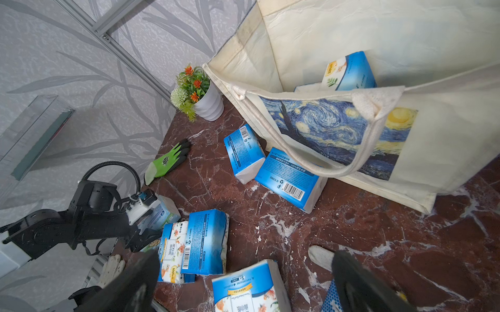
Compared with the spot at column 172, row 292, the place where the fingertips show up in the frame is higher.
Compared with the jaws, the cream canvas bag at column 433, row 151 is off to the right.
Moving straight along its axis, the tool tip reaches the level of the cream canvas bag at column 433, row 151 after 13 centimetres.
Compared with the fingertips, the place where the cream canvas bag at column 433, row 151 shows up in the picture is higher.
